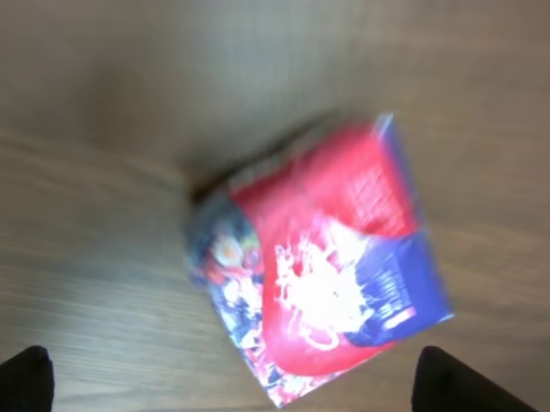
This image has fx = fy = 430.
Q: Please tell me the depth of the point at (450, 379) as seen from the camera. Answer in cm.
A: About 8.0 centimeters
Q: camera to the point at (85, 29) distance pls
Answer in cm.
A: About 20.9 centimeters
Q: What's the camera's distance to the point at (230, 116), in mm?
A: About 240 millimeters
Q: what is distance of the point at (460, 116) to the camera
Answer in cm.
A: About 27.1 centimeters
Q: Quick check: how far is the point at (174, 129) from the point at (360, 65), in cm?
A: About 10.9 centimeters
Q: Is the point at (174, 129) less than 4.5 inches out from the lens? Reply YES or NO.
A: NO
